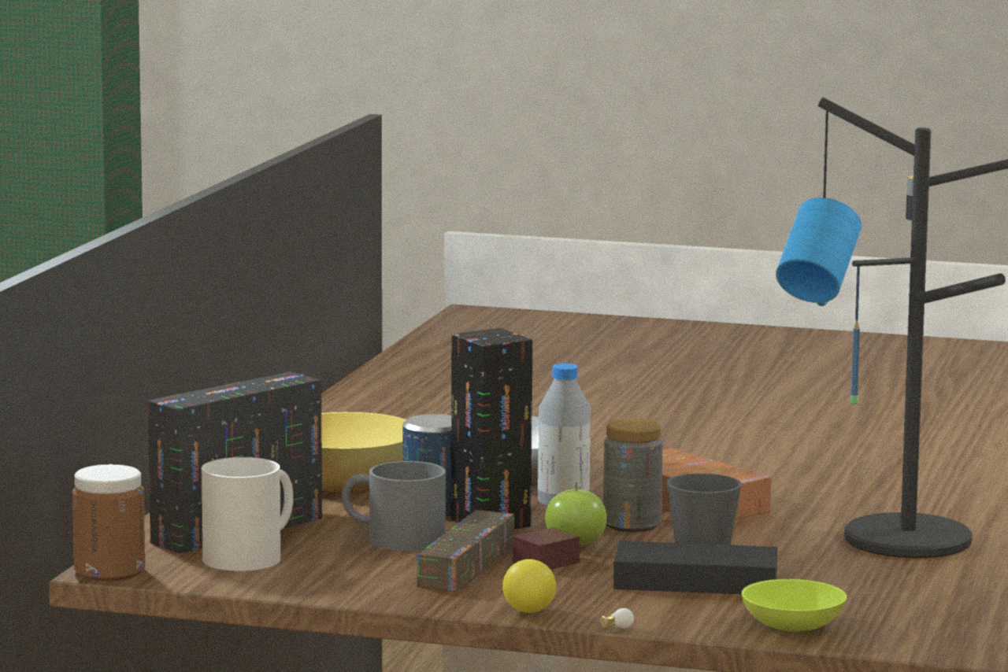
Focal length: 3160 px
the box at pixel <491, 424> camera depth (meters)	3.63
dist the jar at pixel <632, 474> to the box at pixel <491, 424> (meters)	0.17
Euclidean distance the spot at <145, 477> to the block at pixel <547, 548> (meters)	0.73
